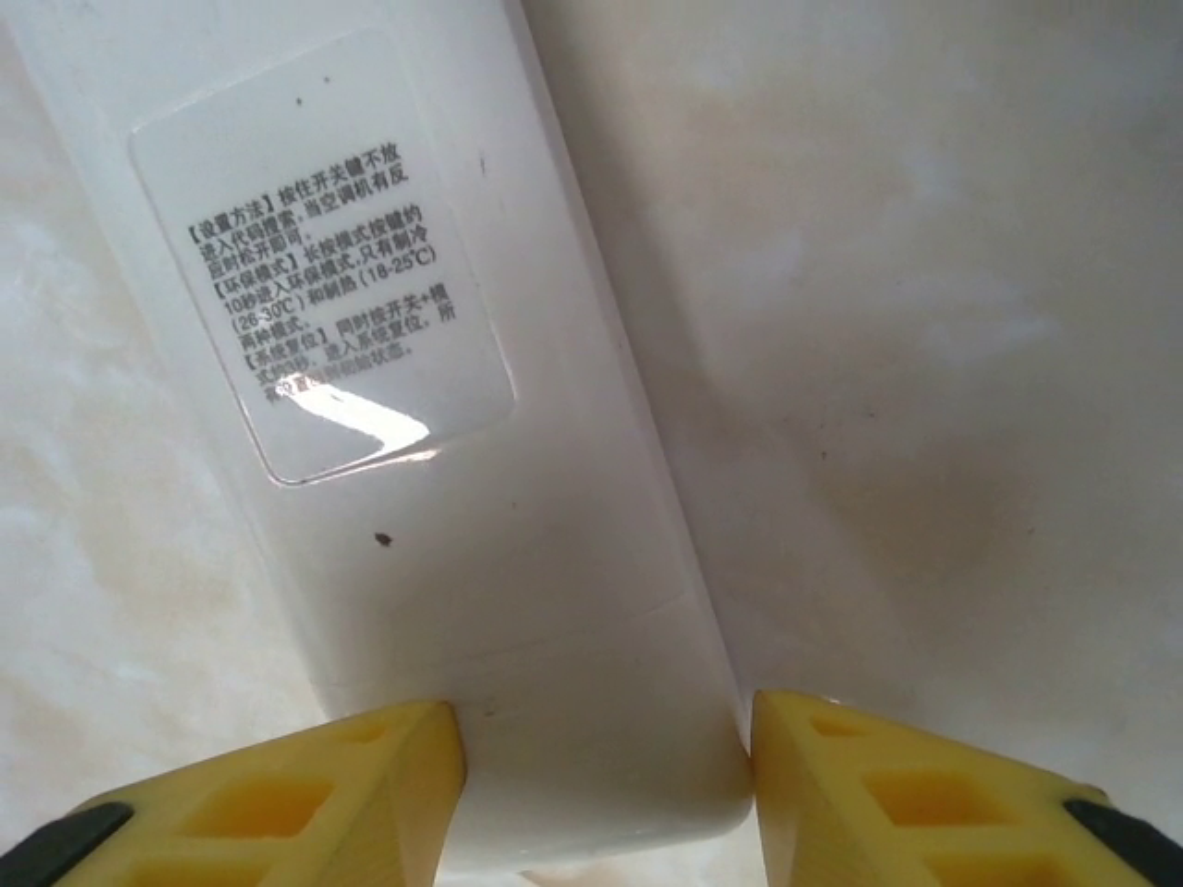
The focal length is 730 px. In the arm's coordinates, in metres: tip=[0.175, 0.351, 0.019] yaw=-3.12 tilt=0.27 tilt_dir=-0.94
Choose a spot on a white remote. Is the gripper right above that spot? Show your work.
White remote: at (498, 536)
Spot straight below the gripper: (596, 726)
Error right in the picture ≈ -0.010 m
Error up in the picture ≈ 0.027 m
Picture right, in the arm's axes = (cos(yaw), sin(yaw)) = (cos(-3.12), sin(-3.12)) = (-1.000, -0.022)
Picture up, in the arm's axes = (-sin(yaw), cos(yaw)) = (0.022, -1.000)
Move = error right × picture right + error up × picture up = -0.010 × (-1.000, -0.022) + 0.027 × (0.022, -1.000) = (0.011, -0.027) m
New position = tip + move = (0.175, 0.351) + (0.011, -0.027) = (0.186, 0.324) m
Length of the move = √(0.011² + (-0.027)²) = 0.029 m
Lined up (within 0.02 m)? 0.029 ≥ 0.02, so no
